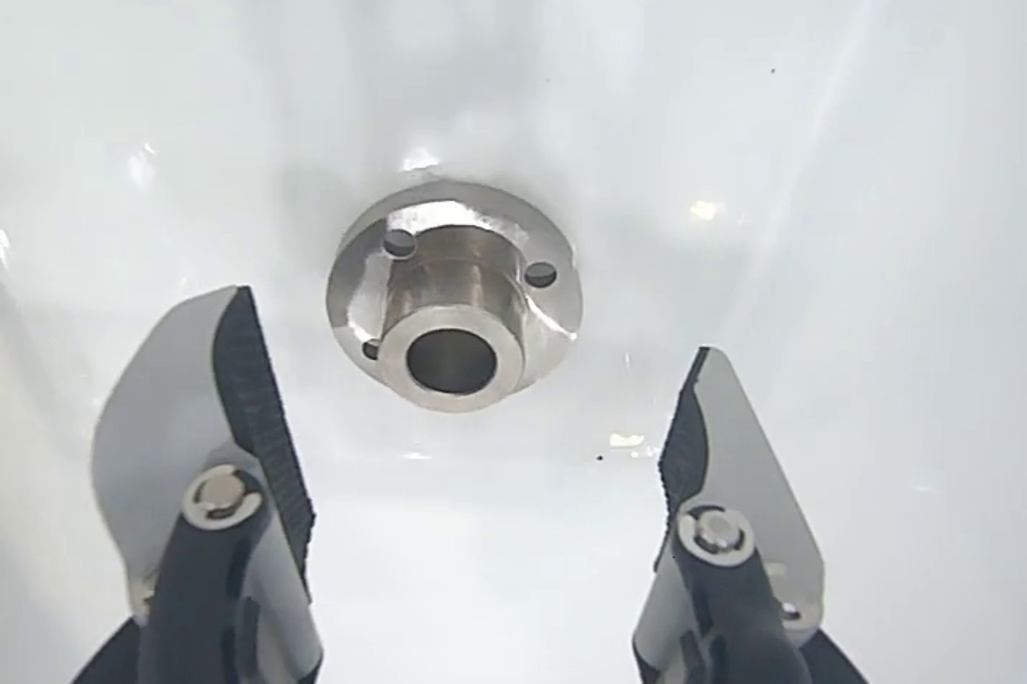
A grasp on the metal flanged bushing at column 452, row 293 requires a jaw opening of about 5.3 cm.
